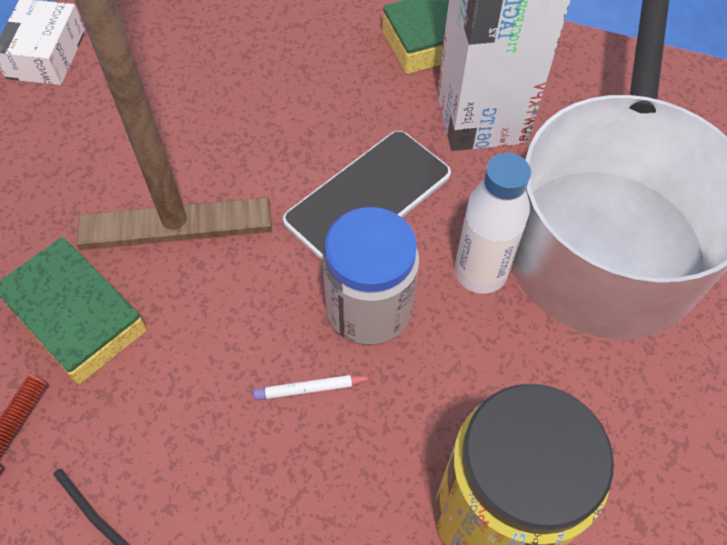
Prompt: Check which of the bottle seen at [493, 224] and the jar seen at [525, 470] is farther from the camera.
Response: Measured from the camera, the farther of the bottle seen at [493, 224] and the jar seen at [525, 470] is the bottle.

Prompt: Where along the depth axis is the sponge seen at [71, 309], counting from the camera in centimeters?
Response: From where the picture was taken, the sponge seen at [71, 309] is about 57.7 cm away.

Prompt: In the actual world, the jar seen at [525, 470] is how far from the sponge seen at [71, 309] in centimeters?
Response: The straight-line distance between the jar seen at [525, 470] and the sponge seen at [71, 309] is 36.1 cm.

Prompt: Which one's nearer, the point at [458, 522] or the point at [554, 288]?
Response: Looking at the point at [458, 522] and the point at [554, 288], what sits nearer the lens is the point at [458, 522].

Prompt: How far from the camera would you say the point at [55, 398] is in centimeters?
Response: In this image, the depth of the point at [55, 398] is roughly 57.1 cm.

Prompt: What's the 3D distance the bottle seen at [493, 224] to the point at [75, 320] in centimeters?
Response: Going straight from the bottle seen at [493, 224] to the point at [75, 320] covers 31.7 cm.

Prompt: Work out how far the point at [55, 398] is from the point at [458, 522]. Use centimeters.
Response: The estimated distance from the point at [458, 522] to the point at [55, 398] is 31.5 cm.

